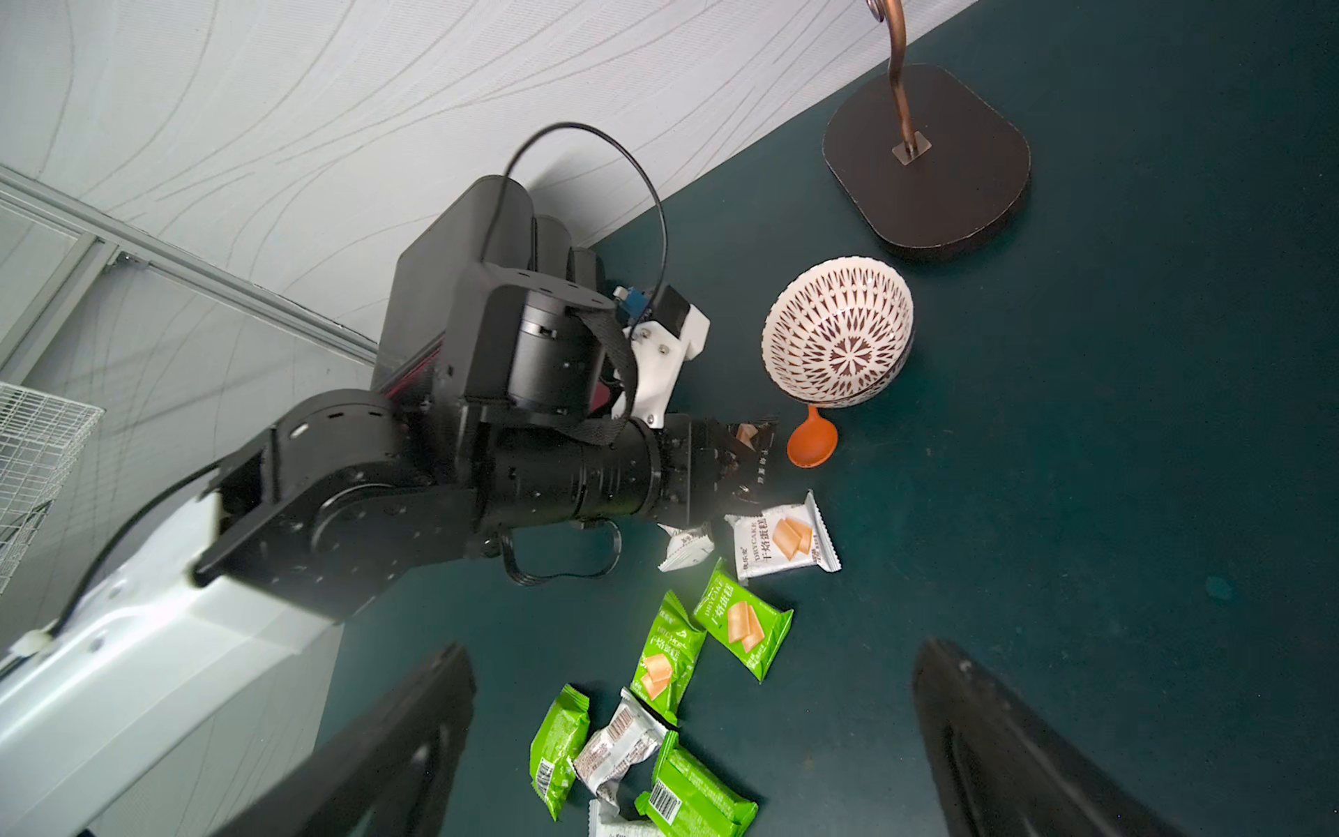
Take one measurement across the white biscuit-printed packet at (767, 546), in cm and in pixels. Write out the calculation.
Real span ≈ 7.4 cm
Opposite edges: (735, 556), (827, 530)
Apparent span = sqrt((827 - 735)^2 + (556 - 530)^2) = 96 px
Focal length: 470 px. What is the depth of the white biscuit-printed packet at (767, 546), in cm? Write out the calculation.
Depth = focal length * real span / apparent span = 470 * 7.4 / 96 = 36.2 cm
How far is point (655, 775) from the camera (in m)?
0.34
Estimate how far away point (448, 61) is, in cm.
48.1
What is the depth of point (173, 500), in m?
0.19
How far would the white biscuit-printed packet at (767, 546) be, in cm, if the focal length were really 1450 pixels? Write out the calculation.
Depth = focal length * real span / apparent span = 1450 * 7.4 / 96 = 111.8 cm
